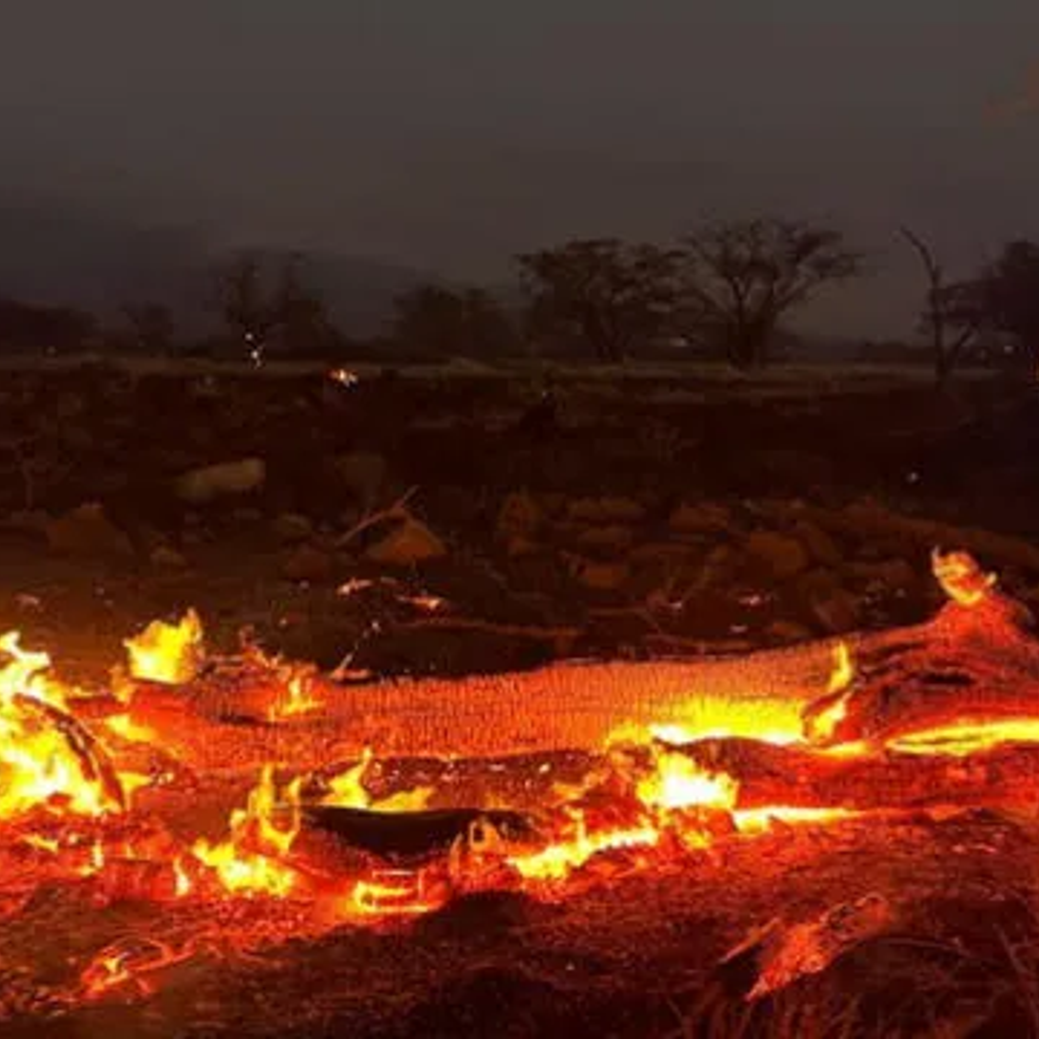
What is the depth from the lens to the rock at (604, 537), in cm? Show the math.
Opposite edges: (576, 542), (633, 536)
Physical size across the view ≈ 38.1 cm
Apparent size = √((633 − 576)² + (542 − 536)²) = 57 px
Focal length ≈ 1680 px
Distance = focal length × physical size / apparent size = 1680 × 38.1 / 57 = 1122.9 cm
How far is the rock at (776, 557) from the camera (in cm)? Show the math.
Opposite edges: (753, 531), (802, 572)
Physical size across the view ≈ 37.7 cm
Apparent size = √((802 − 753)² + (572 − 531)²) = 64 px
Distance = focal length × physical size / apparent size = 1680 × 37.7 / 64 = 989.6 cm
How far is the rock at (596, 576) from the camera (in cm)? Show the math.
Opposite edges: (570, 569), (629, 575)
Physical size across the view ≈ 35.3 cm
Apparent size = √((629 − 570)² + (575 − 569)²) = 59 px
Distance = focal length × physical size / apparent size = 1680 × 35.3 / 59 = 1005.2 cm
